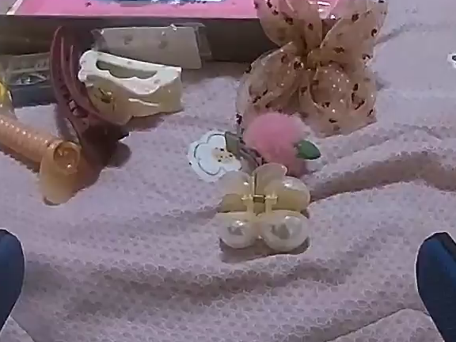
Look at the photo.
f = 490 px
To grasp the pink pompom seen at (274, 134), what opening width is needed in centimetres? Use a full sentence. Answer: The breadth of the pink pompom seen at (274, 134) is about 3.6 cm.
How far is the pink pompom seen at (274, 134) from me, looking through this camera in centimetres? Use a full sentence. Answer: The z-distance from the camera to the pink pompom seen at (274, 134) is 24.8 cm.
